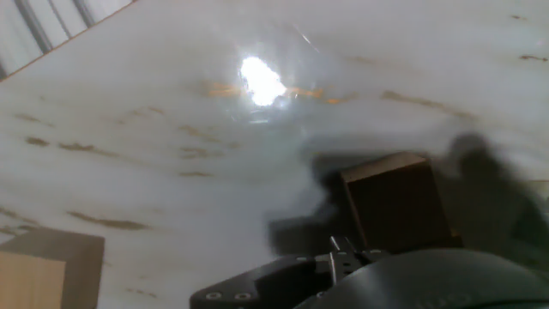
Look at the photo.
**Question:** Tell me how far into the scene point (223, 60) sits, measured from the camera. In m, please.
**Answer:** Looks like 0.326 meters.

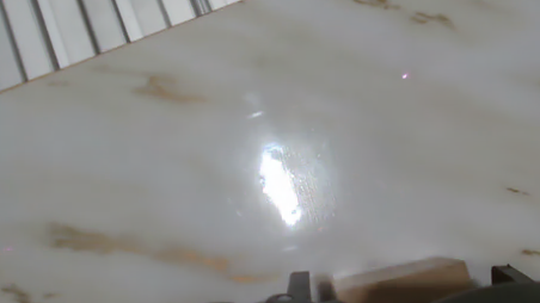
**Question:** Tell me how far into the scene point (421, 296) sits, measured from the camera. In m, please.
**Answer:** Looks like 0.232 meters.

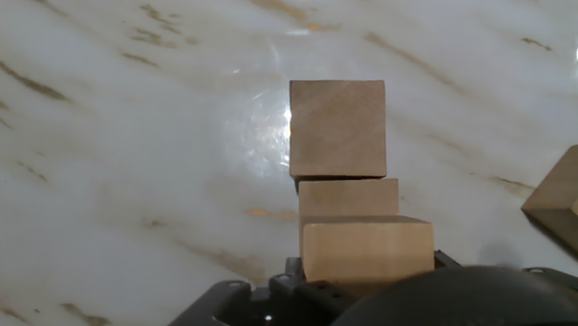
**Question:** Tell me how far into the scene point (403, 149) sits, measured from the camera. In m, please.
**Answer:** Looks like 0.315 meters.

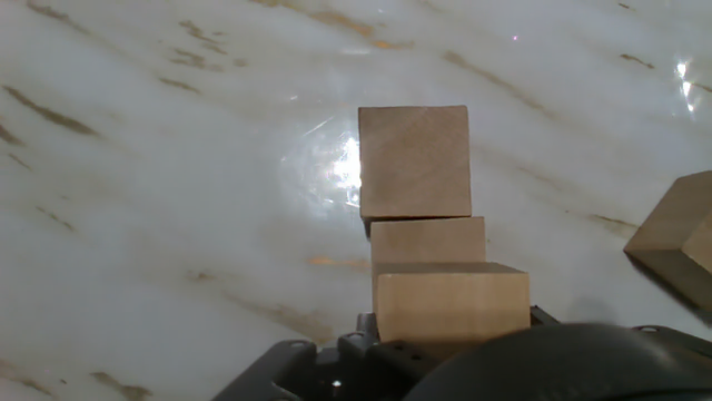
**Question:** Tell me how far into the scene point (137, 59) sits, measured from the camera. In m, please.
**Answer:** Looks like 0.331 meters.

